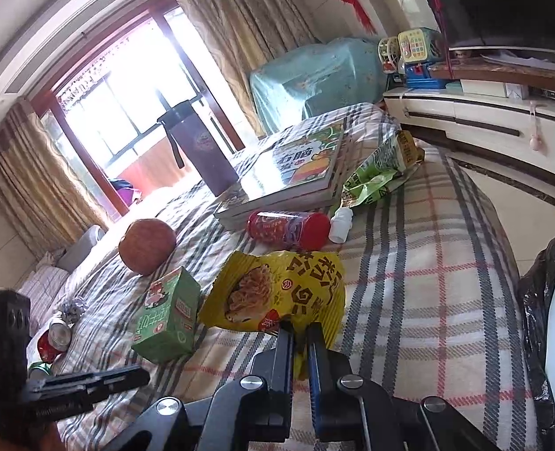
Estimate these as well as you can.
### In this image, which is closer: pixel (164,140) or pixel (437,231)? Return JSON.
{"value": "pixel (437,231)"}

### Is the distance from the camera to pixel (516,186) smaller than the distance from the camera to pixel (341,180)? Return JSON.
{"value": false}

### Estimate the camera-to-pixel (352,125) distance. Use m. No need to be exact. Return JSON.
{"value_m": 0.43}

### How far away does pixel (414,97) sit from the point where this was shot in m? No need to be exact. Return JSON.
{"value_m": 1.18}

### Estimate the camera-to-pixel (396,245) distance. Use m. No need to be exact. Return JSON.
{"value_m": 0.17}

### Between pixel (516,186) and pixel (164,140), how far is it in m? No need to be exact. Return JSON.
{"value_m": 3.89}

